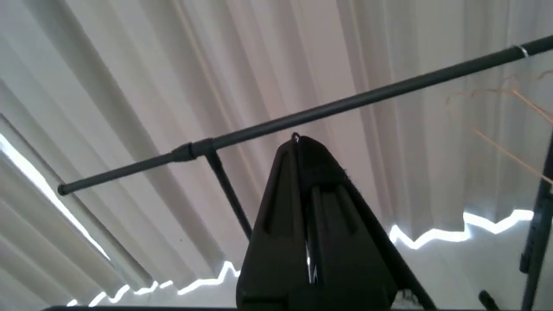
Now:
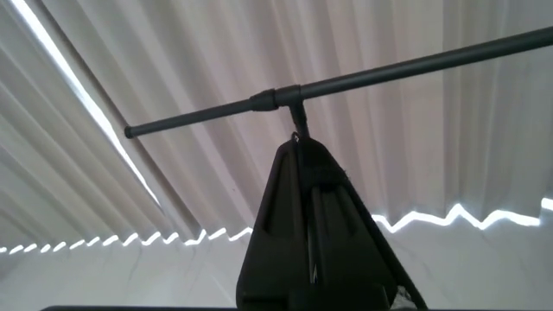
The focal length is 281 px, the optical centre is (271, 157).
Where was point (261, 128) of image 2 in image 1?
[199, 173]
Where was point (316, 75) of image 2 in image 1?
[245, 122]
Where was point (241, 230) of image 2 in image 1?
[191, 282]
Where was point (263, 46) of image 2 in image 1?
[191, 97]
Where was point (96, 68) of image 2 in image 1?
[23, 128]
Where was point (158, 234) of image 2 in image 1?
[103, 294]
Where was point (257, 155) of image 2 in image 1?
[199, 200]
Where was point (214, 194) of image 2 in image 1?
[160, 245]
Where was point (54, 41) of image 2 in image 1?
out of view
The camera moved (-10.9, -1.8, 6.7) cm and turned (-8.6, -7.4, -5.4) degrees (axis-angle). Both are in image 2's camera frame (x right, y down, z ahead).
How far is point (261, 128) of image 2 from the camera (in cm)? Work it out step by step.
Same point in image 1: (199, 173)
Lens distortion: small
Corrected for the turn = (199, 173) rotated by (8.6, 7.4, 5.4) degrees = (237, 126)
Shift in x = 237 - 261 = -24 px
Pixels from centre = 237 - 271 = -34 px
Depth = (focal length · move right - pixels from centre · move ahead) / shift = (281 · (-10.9) - (-34) · 6.7) / (-24) = (-3062.9 - (-227.8)) / (-24) = -2835.1 / (-24) = 118.1 cm
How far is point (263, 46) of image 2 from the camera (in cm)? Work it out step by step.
Same point in image 1: (191, 97)
Lens distortion: small
Corrected for the turn = (191, 97) rotated by (8.6, 7.4, 5.4) degrees = (234, 48)
Shift in x = 234 - 263 = -29 px
Pixels from centre = 234 - 271 = -37 px
Depth = (focal length · move right - pixels from centre · move ahead) / shift = (281 · (-10.9) - (-37) · 6.7) / (-29) = (-3062.9 - (-247.9)) / (-29) = -2815 / (-29) = 97.1 cm
